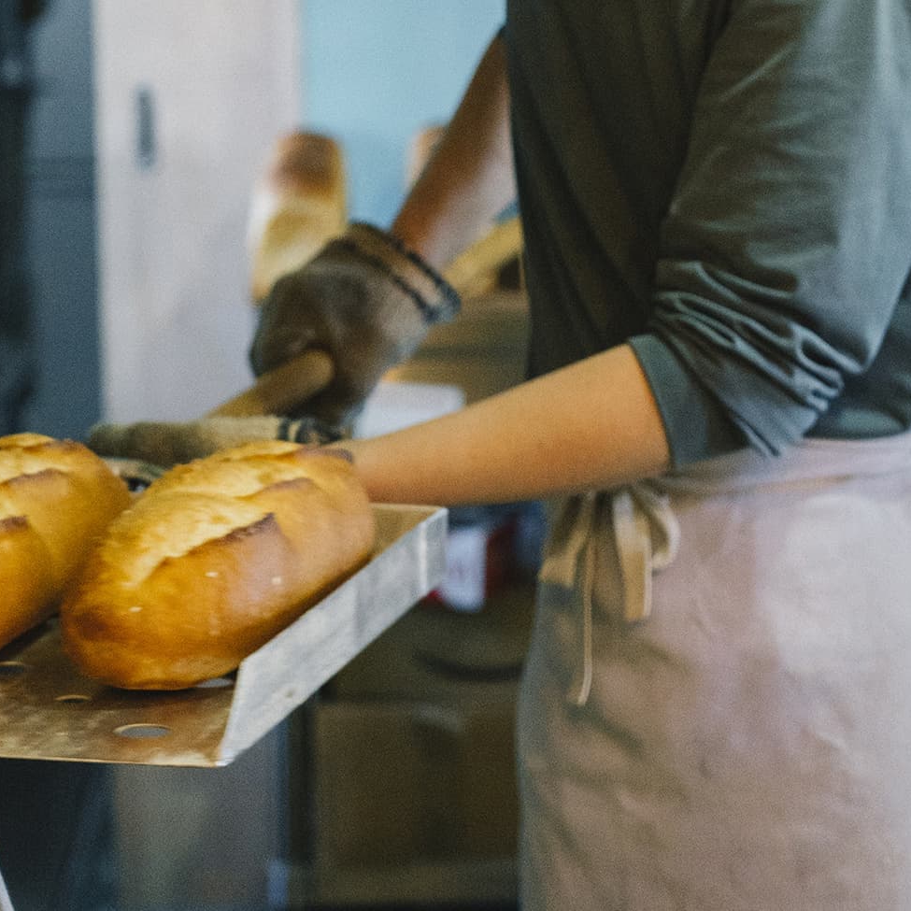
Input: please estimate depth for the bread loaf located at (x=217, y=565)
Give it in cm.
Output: Along the camera's viewing axis, the bread loaf located at (x=217, y=565) is 137.3 centimetres out.
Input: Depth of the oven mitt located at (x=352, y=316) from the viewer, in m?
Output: The z-distance from the camera to the oven mitt located at (x=352, y=316) is 1.925 metres.
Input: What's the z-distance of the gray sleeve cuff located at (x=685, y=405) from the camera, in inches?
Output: From the viewpoint of this photo, the gray sleeve cuff located at (x=685, y=405) is 62.7 inches away.
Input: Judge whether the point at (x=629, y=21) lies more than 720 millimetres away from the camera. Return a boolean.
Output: true
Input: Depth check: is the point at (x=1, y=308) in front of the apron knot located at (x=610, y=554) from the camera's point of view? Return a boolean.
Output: false
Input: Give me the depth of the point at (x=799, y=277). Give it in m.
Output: The point at (x=799, y=277) appears at a camera distance of 1.557 metres.
